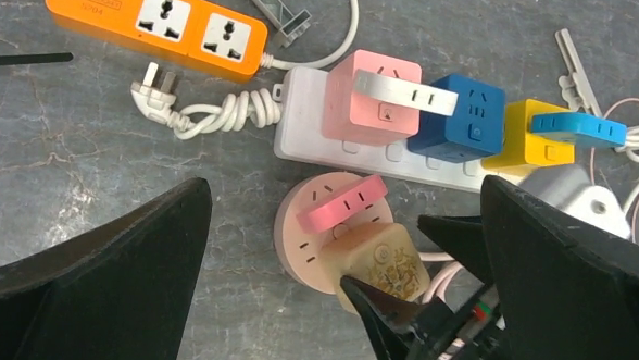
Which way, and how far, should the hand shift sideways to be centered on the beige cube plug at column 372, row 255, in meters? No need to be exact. 0.02 m to the right
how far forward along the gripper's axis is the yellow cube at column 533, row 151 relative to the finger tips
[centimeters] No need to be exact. 16 cm
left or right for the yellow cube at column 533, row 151 right
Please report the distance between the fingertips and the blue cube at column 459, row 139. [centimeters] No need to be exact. 25 cm
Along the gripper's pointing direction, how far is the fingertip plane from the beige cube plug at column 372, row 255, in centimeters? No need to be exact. 6 cm
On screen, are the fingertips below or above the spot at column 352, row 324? above
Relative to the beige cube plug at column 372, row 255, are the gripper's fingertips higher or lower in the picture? higher
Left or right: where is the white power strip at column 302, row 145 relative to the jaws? left
